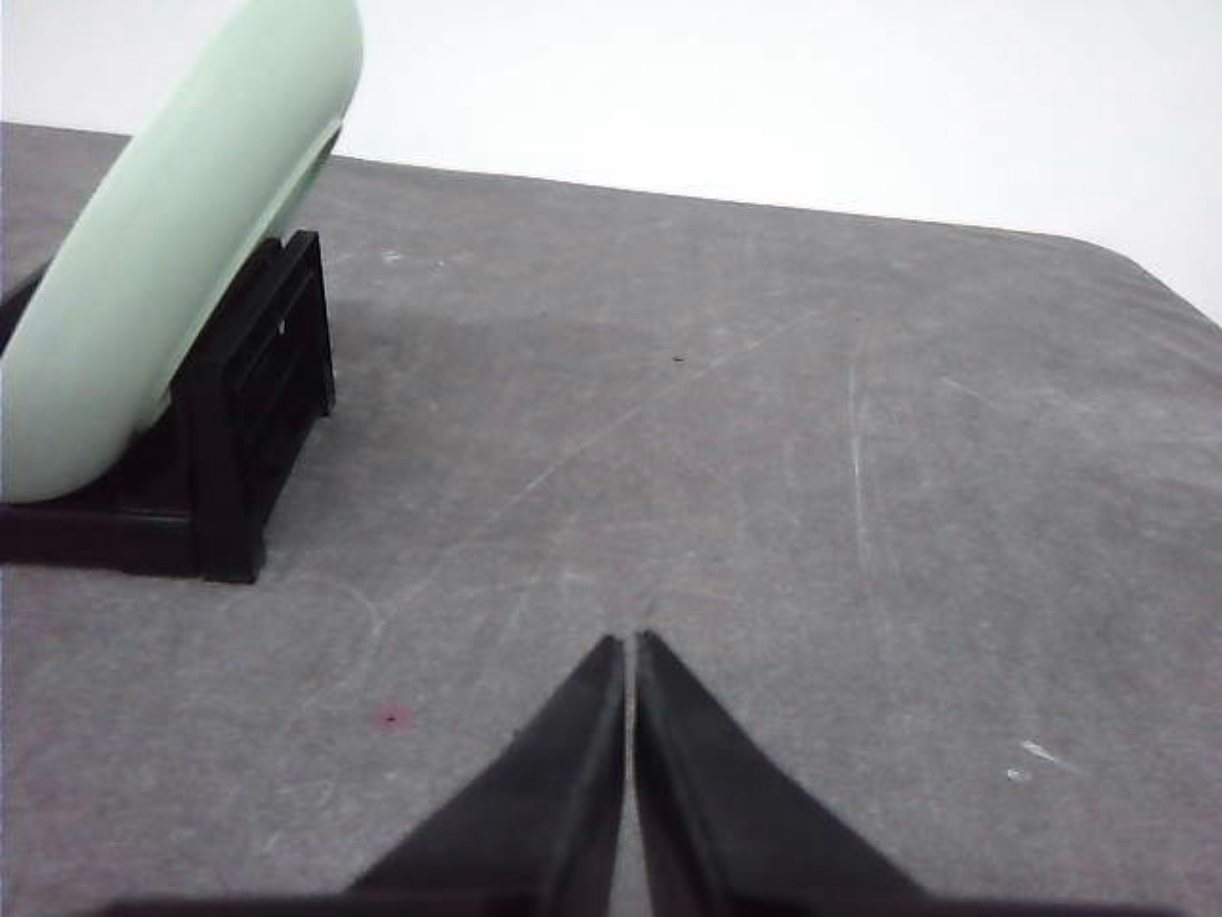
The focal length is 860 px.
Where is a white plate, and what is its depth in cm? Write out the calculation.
Position in the image: (210, 180)
Edge pixels: (94, 196), (228, 284)
Apparent span = √((228 - 94)² + (284 - 196)²) = 160 px
True span ≈ 4.1 cm
Depth = focal length · true span / apparent span = 860 · 4.1 / 160 = 22.0 cm
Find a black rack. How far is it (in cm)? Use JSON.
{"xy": [184, 505], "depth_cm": 27.4}
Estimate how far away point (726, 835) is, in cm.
7.4
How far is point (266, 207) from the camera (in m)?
0.230
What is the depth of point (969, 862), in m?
0.230
